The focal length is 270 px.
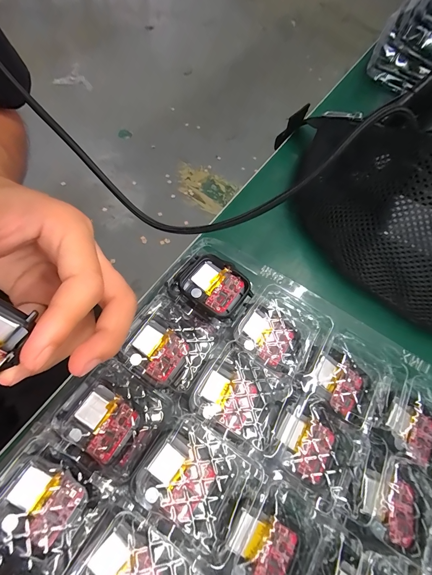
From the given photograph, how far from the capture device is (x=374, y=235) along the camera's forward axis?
0.695 feet

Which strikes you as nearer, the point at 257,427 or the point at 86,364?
the point at 86,364

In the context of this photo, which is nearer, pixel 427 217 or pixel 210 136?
pixel 427 217

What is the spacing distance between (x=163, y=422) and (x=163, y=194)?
1.050m

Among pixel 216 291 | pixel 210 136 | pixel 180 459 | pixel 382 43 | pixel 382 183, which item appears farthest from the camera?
pixel 210 136

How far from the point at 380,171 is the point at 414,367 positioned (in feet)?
0.486

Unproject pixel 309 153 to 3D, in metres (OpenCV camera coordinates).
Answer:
(0.102, -0.146, 0.300)

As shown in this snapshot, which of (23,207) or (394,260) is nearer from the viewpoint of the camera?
(23,207)

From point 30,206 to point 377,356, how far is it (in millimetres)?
227

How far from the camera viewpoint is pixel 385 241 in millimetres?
209

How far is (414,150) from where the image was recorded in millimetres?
199

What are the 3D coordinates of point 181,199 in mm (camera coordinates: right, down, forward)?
(-138, -349, 1093)

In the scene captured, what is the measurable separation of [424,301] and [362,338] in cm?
7.5

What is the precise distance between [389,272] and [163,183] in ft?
3.365

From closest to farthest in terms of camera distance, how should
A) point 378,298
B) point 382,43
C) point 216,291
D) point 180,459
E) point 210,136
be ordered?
point 180,459 < point 216,291 < point 378,298 < point 382,43 < point 210,136

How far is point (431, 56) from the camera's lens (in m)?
0.329

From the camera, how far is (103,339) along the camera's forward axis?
141 millimetres

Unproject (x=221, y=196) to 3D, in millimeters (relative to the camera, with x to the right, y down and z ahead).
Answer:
(23, -371, 1120)

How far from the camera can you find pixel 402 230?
7.96 inches

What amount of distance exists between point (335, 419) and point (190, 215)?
1.001 m

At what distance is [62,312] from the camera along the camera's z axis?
0.122 meters

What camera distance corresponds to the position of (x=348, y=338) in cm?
18.9

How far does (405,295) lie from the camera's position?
222 mm
